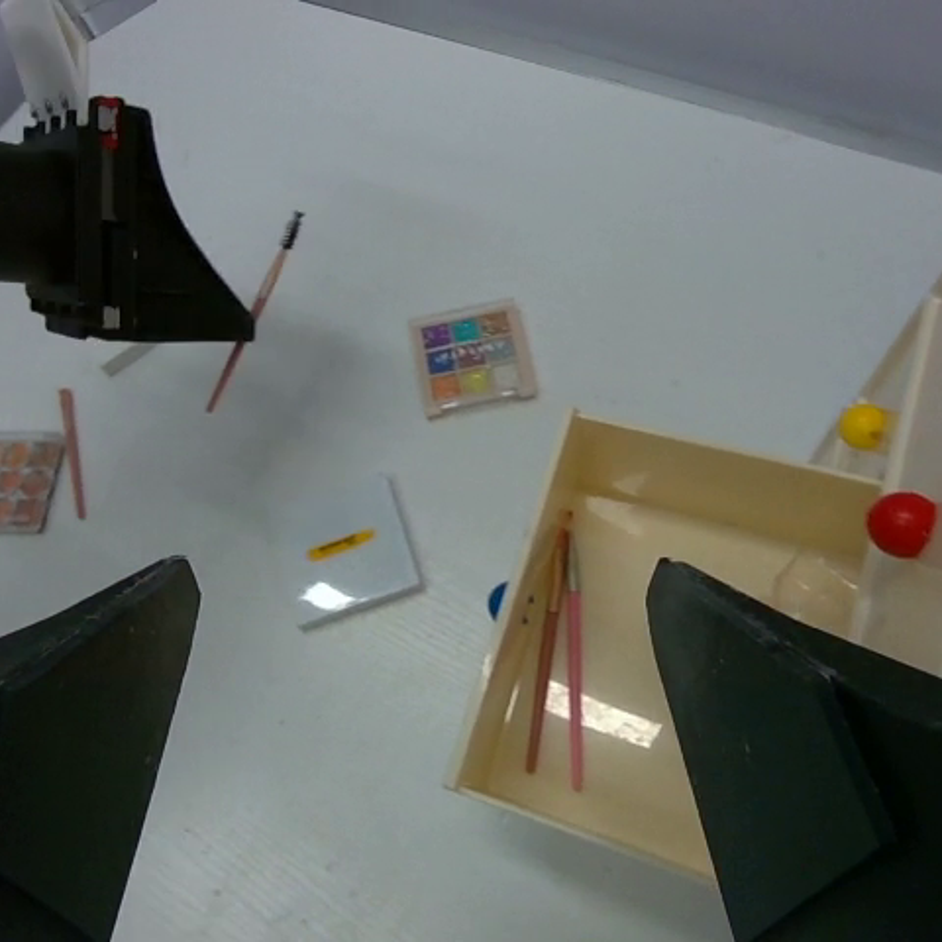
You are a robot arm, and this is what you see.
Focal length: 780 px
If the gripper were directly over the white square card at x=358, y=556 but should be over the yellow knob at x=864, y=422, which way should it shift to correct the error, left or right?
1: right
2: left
1
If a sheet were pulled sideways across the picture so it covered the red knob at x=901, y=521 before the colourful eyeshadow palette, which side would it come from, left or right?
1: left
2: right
2
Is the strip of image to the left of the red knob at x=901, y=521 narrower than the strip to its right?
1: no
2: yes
1
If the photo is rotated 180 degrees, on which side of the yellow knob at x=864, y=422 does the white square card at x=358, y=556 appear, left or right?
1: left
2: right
2
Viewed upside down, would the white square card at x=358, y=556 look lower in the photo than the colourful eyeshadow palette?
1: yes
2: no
2
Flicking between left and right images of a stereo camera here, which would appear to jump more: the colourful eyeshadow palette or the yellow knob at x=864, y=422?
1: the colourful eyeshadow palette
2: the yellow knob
2
